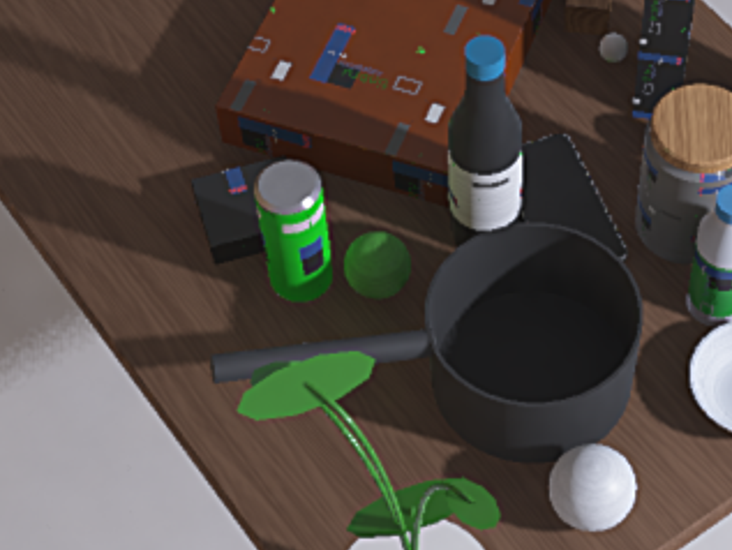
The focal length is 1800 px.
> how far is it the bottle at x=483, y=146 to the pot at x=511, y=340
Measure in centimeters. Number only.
17
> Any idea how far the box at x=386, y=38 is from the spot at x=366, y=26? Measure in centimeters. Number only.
2
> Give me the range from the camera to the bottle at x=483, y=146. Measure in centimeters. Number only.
142
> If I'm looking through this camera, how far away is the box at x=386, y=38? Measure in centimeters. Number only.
162
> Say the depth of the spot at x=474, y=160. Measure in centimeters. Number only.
143
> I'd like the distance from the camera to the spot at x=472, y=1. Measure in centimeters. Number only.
164
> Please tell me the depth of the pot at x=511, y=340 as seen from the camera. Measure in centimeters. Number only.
149
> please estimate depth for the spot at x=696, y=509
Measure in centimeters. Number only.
139
